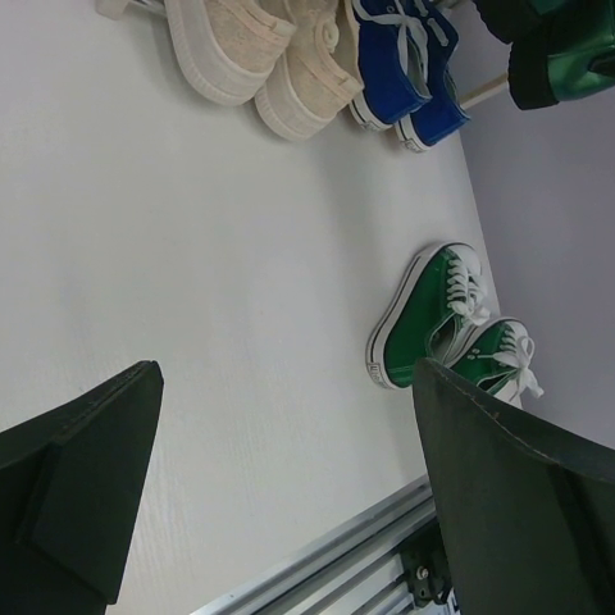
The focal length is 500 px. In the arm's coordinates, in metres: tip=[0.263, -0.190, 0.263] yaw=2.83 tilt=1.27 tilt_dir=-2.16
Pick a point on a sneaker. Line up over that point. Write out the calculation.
Sneaker: pixel (433, 314)
Where the gripper would land: (45, 419)
Offset right in the picture ~ 0.379 m
Offset up in the picture ~ 0.131 m
Picture right, in the arm's axes = (cos(yaw), sin(yaw)) = (cos(2.83), sin(2.83)) = (-0.952, 0.307)
Picture up, in the arm's axes = (-sin(yaw), cos(yaw)) = (-0.307, -0.952)
Move = offset right * picture right + offset up * picture up = 0.379 * (-0.952, 0.307) + 0.131 * (-0.307, -0.952) = (-0.401, -0.008) m
Goal = tip + move = (0.263, -0.190) + (-0.401, -0.008) = (-0.138, -0.198) m
Length of the move = sqrt((-0.401)**2 + (-0.008)**2) = 0.401 m
Already lined up (within 0.02 m)? 0.401 >= 0.02, so no
